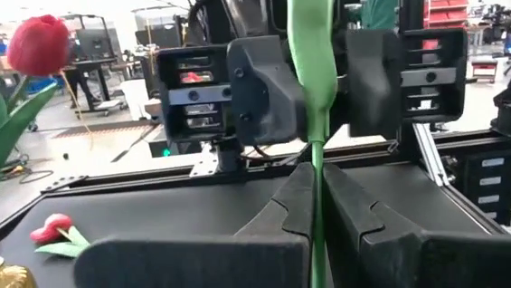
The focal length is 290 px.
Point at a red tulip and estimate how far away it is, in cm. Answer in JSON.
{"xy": [37, 52], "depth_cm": 19.6}
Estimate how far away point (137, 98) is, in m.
4.379
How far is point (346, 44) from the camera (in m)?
0.142
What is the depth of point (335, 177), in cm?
8.9
